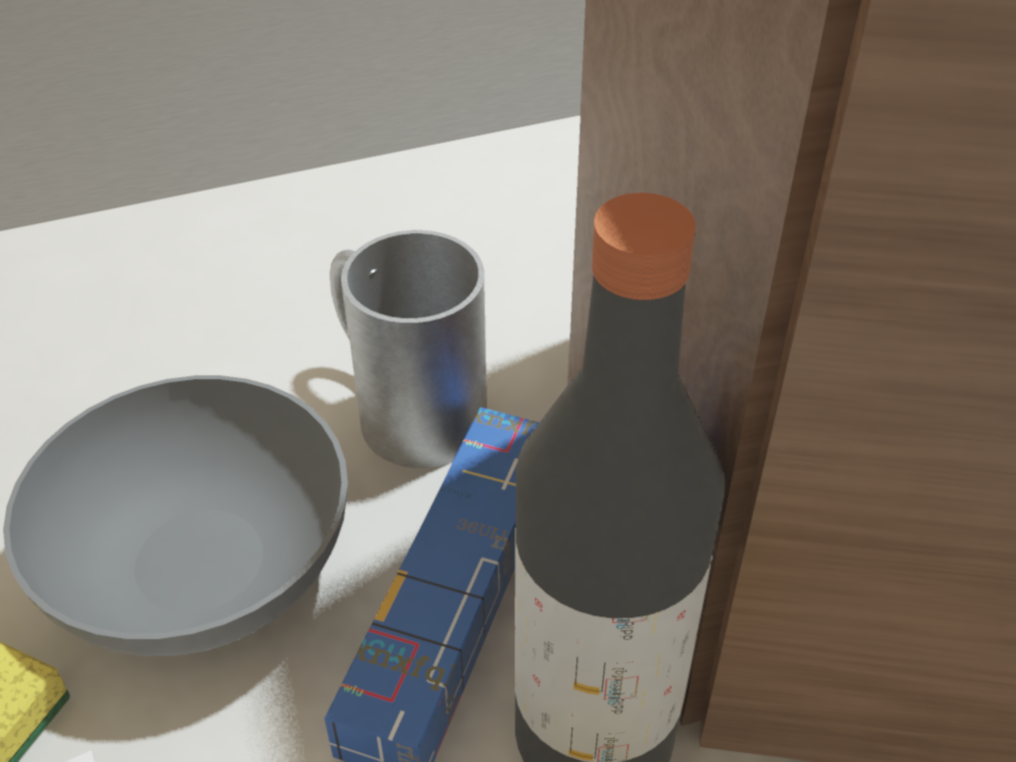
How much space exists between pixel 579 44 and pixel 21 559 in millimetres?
2424

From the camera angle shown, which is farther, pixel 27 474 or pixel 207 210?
pixel 207 210

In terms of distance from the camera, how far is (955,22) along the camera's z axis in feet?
0.960

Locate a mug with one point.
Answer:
(414, 358)

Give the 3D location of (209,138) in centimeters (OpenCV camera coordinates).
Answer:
(-63.1, -51.4, 253.5)

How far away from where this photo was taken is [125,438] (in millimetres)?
653

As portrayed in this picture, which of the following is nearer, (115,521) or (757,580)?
(757,580)

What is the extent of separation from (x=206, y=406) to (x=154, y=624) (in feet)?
0.406

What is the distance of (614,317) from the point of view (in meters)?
0.365

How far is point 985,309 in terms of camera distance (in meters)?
0.353

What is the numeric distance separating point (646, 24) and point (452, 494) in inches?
10.95

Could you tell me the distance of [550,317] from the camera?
77.2cm

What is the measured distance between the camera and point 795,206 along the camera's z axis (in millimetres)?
352

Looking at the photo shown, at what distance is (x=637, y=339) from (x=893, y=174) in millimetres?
89

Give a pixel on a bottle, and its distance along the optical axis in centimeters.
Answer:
[616, 512], 40.3 centimeters

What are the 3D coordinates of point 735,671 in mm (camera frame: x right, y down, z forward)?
(97, 123, 509)

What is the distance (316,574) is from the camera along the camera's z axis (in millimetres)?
575

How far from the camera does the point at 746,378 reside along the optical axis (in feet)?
1.335

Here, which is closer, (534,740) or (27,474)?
(534,740)
